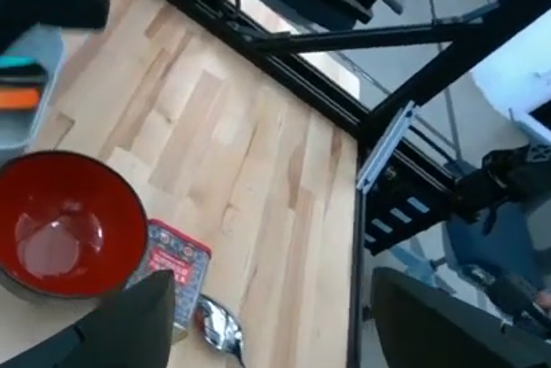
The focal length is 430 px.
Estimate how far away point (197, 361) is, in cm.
37.0
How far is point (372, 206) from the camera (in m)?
0.80
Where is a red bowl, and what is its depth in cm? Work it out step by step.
Pixel: (63, 222)
Opposite edges: (62, 151), (62, 296)
Span in the image = 296 - 151 = 145 px
Real span: about 10.8 cm
Depth = focal length * real span / span in the image = 430 * 10.8 / 145 = 32.0 cm
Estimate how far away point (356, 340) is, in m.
0.48
